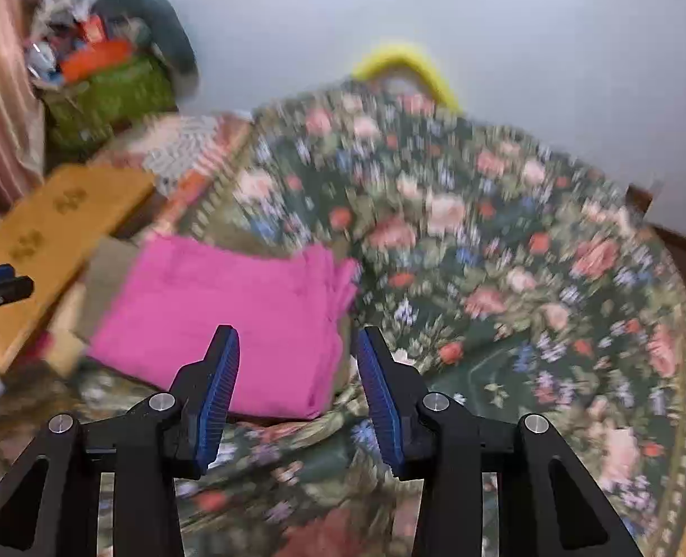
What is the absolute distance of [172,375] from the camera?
27.0 centimetres

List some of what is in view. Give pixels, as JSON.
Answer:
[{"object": "pants", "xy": [238, 318]}]

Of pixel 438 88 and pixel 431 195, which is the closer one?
pixel 431 195

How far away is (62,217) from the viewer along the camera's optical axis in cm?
47.7

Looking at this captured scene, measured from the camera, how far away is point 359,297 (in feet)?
1.088

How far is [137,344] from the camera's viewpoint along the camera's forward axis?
0.934ft

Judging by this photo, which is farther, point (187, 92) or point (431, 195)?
point (187, 92)

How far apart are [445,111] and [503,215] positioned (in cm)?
23.9

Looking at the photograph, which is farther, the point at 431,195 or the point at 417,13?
the point at 417,13

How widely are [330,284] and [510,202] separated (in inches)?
11.07

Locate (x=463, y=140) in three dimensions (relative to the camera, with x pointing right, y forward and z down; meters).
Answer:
(0.198, 0.499, -0.214)

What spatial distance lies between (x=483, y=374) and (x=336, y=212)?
11.10 inches

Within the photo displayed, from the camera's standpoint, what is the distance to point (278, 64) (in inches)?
46.35

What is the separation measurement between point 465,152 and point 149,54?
136.7 centimetres

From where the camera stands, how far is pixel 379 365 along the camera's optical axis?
98 mm

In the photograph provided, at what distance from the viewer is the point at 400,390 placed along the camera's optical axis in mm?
86

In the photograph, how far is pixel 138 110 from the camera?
1.113 m

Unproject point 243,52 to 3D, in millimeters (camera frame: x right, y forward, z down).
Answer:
(-381, 1154, -923)
